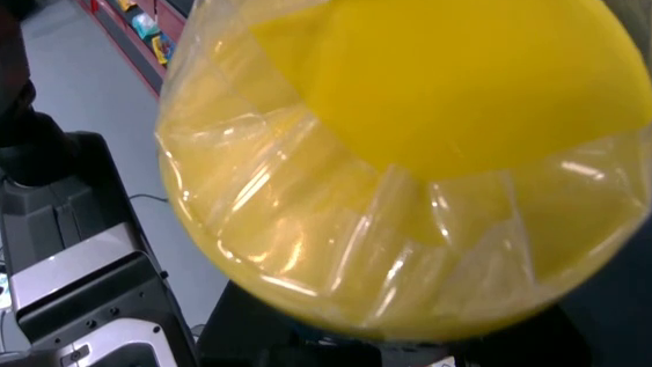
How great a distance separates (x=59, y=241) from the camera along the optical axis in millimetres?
471

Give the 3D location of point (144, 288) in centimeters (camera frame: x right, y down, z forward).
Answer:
(-21.1, 12.3, 45.0)

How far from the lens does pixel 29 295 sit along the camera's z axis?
0.43 m

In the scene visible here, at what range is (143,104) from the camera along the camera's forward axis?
1771 millimetres

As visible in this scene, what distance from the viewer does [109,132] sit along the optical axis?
5.565 ft

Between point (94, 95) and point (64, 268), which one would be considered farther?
point (94, 95)

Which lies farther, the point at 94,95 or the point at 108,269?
the point at 94,95

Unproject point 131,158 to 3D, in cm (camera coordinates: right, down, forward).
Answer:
(-81.6, -10.7, 162.6)

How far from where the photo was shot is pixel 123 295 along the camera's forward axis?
44.5cm

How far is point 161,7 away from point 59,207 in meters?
0.30

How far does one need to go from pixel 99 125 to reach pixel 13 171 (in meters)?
1.40

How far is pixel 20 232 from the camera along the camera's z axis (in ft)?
1.56

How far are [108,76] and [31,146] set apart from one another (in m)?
1.62

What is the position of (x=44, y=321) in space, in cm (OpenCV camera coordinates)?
(-30.5, 14.9, 42.3)

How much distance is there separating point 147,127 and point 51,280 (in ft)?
4.54

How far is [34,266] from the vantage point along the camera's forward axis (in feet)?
1.48

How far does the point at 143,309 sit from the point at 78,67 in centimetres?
191.7

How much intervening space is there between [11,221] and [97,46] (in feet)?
6.04

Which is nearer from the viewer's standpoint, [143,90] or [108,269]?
[108,269]

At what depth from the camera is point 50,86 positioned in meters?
1.84

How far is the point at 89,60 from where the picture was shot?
192.3 centimetres
